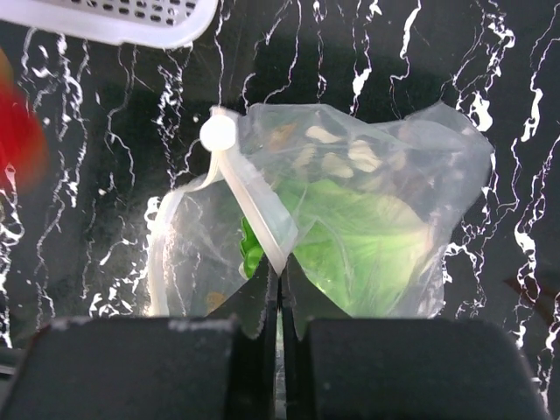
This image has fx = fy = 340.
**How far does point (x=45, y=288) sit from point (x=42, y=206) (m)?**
0.090 m

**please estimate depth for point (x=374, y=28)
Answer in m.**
0.333 m

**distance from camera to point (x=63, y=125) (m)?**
0.350 m

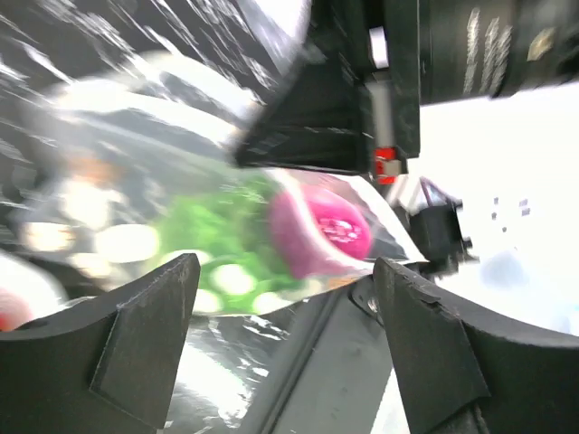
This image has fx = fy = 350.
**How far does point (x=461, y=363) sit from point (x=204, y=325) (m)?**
0.353 m

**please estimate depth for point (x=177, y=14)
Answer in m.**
0.519 m

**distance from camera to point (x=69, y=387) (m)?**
0.064 m

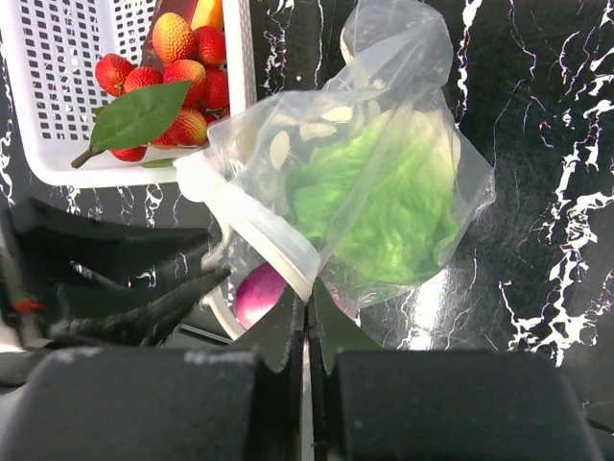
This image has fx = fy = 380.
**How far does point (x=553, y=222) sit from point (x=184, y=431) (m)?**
0.379 m

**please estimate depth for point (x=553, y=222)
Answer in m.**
0.333 m

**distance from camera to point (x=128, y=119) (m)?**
0.300 m

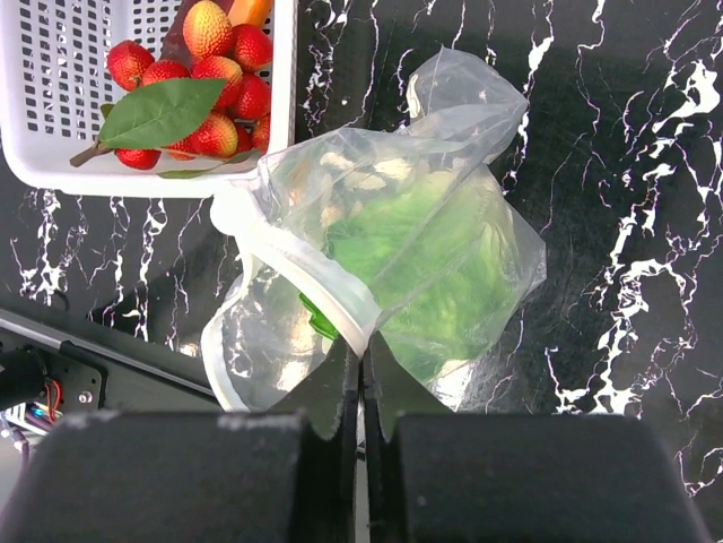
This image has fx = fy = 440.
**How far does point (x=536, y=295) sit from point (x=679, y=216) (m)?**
0.126 m

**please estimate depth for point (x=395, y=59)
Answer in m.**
0.391 m

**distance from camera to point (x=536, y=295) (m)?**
0.384 m

